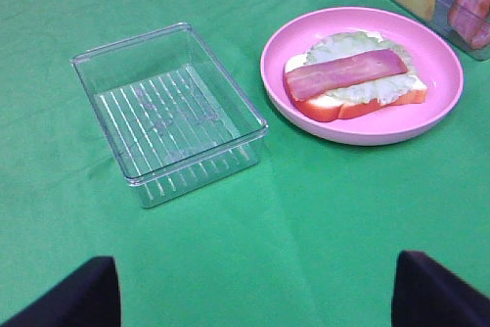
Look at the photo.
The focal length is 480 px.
- how far is it the sandwich located at (355, 73) to the plate located at (387, 125)
Report lengths in inches.
- 2.5 in
- What's the camera's distance to the plate located at (387, 125)? Report lengths in inches.
- 19.4 in
- How broad is the sandwich located at (355, 73)? Report lengths in inches.
- 5.6 in
- What distance is the sandwich located at (355, 73) from the camera at? Report lengths in inches.
- 19.8 in
